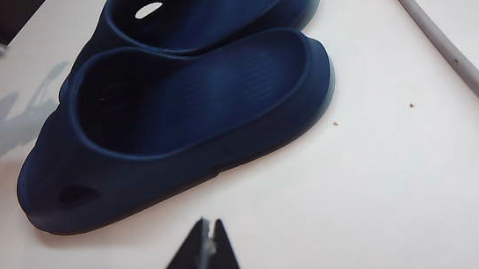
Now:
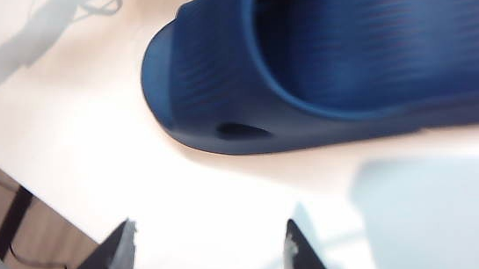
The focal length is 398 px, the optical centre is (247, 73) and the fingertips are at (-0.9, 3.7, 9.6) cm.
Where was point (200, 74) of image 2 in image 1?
[47, 159]
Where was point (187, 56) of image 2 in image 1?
[41, 153]
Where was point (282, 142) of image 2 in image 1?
[110, 203]
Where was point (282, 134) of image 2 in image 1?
[104, 190]
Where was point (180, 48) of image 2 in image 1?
[39, 151]
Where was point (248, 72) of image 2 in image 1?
[68, 133]
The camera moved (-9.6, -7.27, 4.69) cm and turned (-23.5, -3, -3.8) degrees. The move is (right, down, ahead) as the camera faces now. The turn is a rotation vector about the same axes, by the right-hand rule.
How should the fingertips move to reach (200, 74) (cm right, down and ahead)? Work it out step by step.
Match in image 1: (47, 159)
Lens distortion: small
Without the rotation = (47, 159) rotated by (23.5, 3, 3.8) degrees = (72, -19)
Shift in x = 72 - 200 = -128 px
Pixels from centre = 72 - 247 = -175 px
Depth = (focal length × move right - pixels from centre × move ahead) / shift = (398 × (-9.6) - (-175) × 4.69) / (-128) = (-3820.8 - (-820.75)) / (-128) = -3000.05 / (-128) = 23.4 cm
Right of the camera = (x - centre x) × depth / focal length = (200 - 247) × 23.4 / 398 = -2.8 cm
Down from the camera = (y - centre y) × depth / focal length = (74 - 73) × 23.4 / 398 = 0.1 cm
From the fingertips = (right, down, depth) - fingertips = (-2.8, 0.1, 23.4) - (-0.9, 3.7, 9.6) = (-1.9, -3.6, 13.8) cm
Would the fingertips close on that exact spot? no
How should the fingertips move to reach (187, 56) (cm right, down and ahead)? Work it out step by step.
Match in image 1: (41, 153)
Lens distortion: small
Without the rotation = (41, 153) rotated by (23.5, 3, 3.8) degrees = (66, -26)
Shift in x = 66 - 187 = -121 px
Pixels from centre = 66 - 247 = -181 px
Depth = (focal length × move right - pixels from centre × move ahead) / shift = (398 × (-9.6) - (-181) × 4.69) / (-121) = (-3820.8 - (-848.89)) / (-121) = -2971.91 / (-121) = 24.6 cm
Right of the camera = (x - centre x) × depth / focal length = (187 - 247) × 24.6 / 398 = -3.7 cm
Down from the camera = (y - centre y) × depth / focal length = (56 - 73) × 24.6 / 398 = -1.1 cm
From the fingertips = (right, down, depth) - fingertips = (-3.7, -1.1, 24.6) - (-0.9, 3.7, 9.6) = (-2.8, -4.8, 15.0) cm
Would the fingertips close on that exact spot? no
